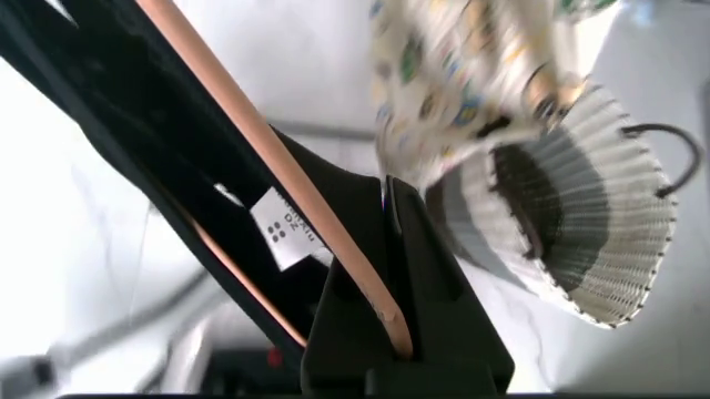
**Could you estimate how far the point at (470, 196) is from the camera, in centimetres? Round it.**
71 cm

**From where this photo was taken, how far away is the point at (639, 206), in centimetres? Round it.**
73 cm

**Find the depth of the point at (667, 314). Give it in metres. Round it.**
1.07 m

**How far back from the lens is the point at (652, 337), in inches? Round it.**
42 in

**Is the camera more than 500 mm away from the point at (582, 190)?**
yes

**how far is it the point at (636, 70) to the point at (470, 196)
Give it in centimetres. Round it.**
98 cm

